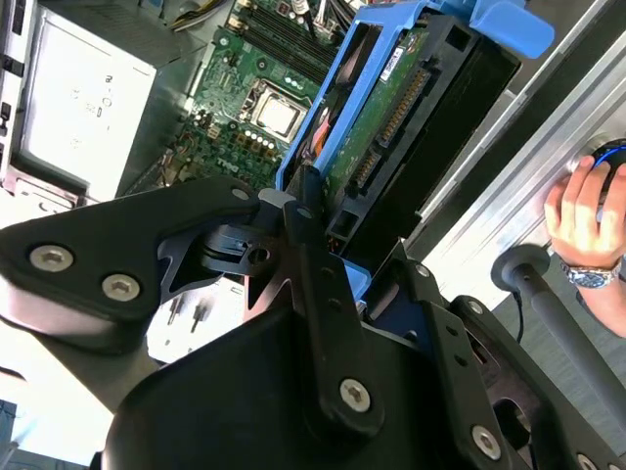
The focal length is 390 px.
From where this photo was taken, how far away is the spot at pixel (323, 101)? ~20.7 cm.
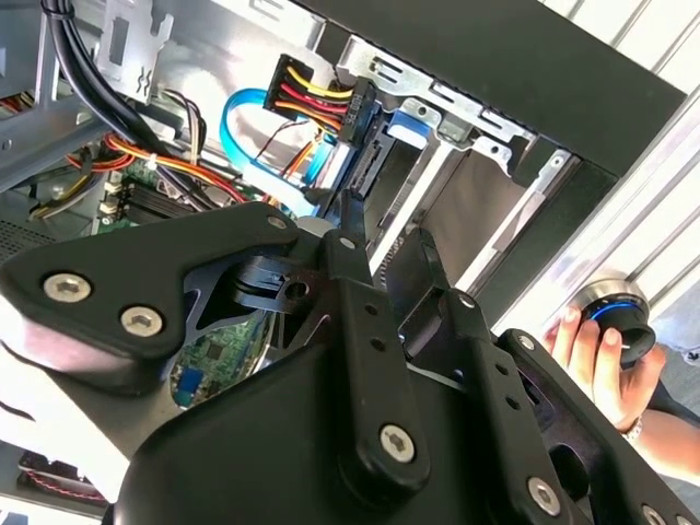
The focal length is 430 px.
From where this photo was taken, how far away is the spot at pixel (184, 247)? ~8.7 cm.
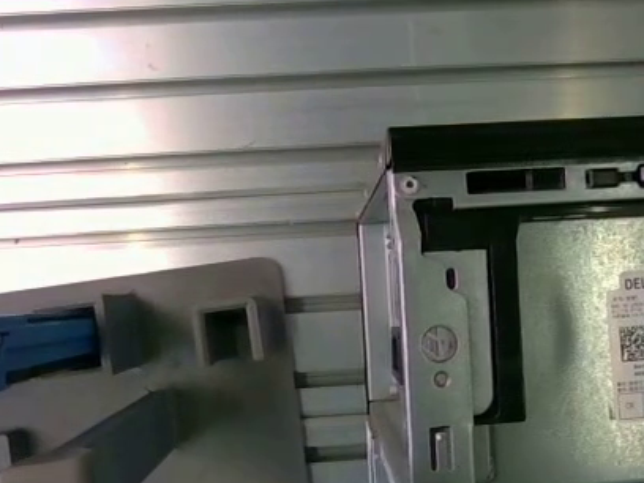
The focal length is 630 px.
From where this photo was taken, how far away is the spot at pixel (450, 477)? ~15.6 cm.
